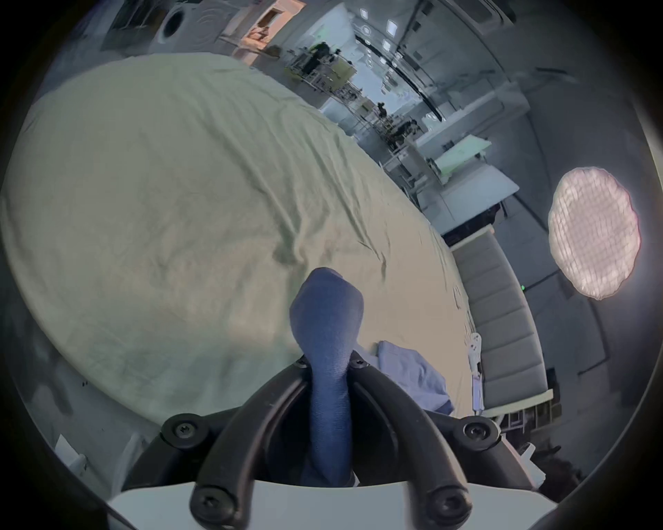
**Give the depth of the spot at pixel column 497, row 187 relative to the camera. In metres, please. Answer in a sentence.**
The depth is 2.19 metres.

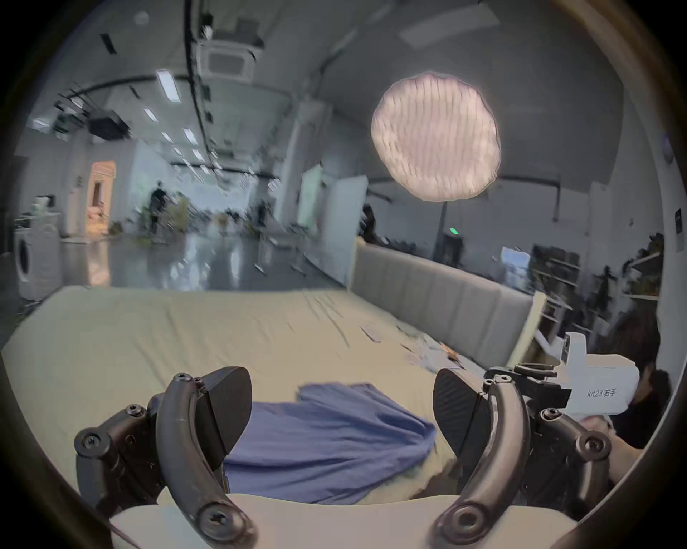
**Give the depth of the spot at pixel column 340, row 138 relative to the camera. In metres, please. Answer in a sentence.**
The depth is 6.87 metres.

